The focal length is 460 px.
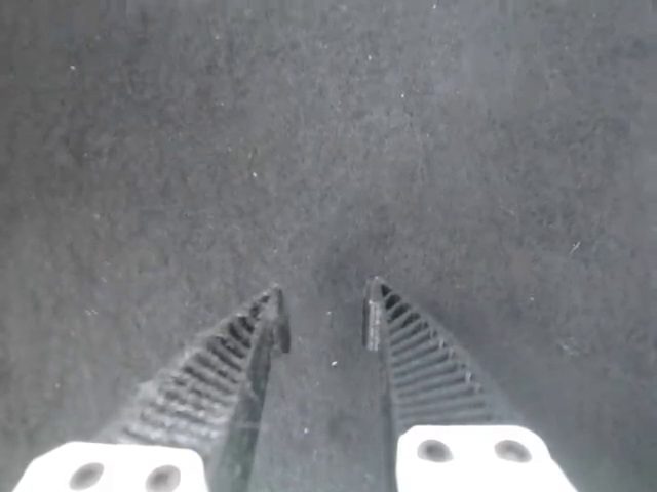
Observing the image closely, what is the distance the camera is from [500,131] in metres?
0.14

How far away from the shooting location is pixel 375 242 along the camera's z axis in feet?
0.47

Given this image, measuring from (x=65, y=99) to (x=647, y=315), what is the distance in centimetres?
18.8

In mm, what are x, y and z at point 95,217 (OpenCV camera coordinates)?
(-71, -7, 146)

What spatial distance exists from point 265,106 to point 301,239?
0.139ft

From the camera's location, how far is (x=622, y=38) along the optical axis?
138mm

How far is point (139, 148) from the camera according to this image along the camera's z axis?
0.476ft

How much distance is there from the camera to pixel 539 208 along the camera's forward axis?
140mm

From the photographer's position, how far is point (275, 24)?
143 millimetres

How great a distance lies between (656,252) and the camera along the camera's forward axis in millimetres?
138

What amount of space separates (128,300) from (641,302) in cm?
15.5

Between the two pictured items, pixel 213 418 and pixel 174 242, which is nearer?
pixel 213 418

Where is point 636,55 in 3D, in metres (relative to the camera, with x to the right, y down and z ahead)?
(0.093, -0.054, 0.138)

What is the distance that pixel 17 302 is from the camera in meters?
0.15

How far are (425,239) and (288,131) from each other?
5.3 centimetres

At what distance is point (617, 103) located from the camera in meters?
0.14

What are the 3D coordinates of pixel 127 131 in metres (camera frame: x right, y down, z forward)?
(-0.060, -0.033, 0.145)

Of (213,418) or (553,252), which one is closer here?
(213,418)

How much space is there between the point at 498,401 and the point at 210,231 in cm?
9.4

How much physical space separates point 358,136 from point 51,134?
0.314 ft
